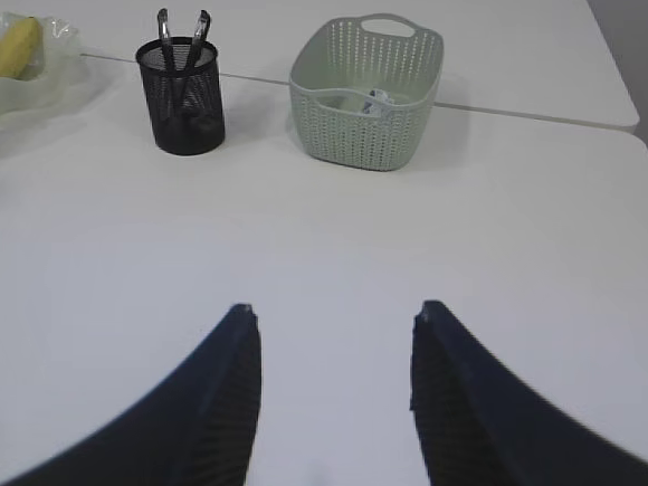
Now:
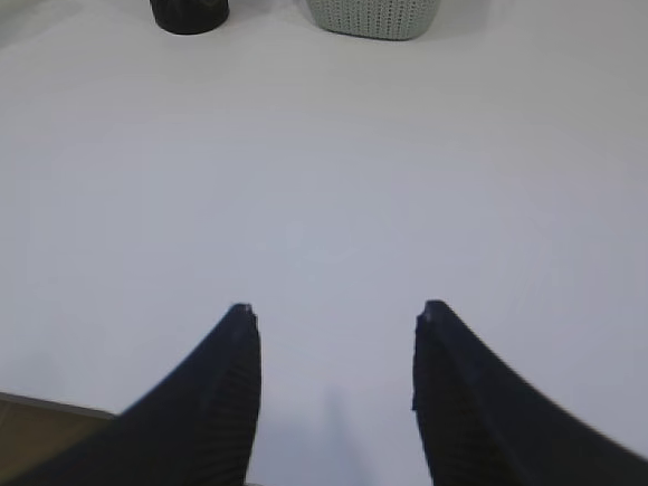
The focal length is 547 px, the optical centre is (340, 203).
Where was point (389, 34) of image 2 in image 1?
[371, 165]
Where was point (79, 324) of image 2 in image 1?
[35, 448]
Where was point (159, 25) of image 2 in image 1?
[158, 145]
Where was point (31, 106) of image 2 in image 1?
[24, 217]
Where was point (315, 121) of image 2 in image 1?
[295, 245]
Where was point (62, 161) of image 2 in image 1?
[44, 274]
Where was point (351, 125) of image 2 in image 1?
[329, 251]
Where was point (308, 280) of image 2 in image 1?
[273, 413]
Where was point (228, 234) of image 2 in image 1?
hidden
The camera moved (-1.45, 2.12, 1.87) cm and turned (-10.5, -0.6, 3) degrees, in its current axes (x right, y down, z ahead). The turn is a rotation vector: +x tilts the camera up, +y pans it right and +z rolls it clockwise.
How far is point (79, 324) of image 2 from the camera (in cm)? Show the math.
Match in image 1: (35, 448)
Lens distortion: small
Corrected for the turn = (35, 448) rotated by (10.5, 0.6, -3) degrees = (71, 349)
Shift in y = 349 - 324 = 25 px
Pixels from centre = 349 - 203 = 146 px
Depth = (focal length * move down - pixels from centre * move ahead) / shift = (547 * 2.12 - 146 * 1.87) / 25 = (1159.64 - 273.02) / 25 = 886.62 / 25 = 35.5 cm
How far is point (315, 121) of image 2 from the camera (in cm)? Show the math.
Match in image 1: (295, 245)
Lens distortion: small
Corrected for the turn = (295, 245) rotated by (10.5, 0.6, -3) degrees = (300, 147)
Shift in y = 147 - 121 = 26 px
Pixels from centre = 147 - 203 = -56 px
Depth = (focal length * move down - pixels from centre * move ahead) / shift = (547 * 2.12 - (-56) * 1.87) / 26 = (1159.64 - (-104.72)) / 26 = 1264.36 / 26 = 48.6 cm
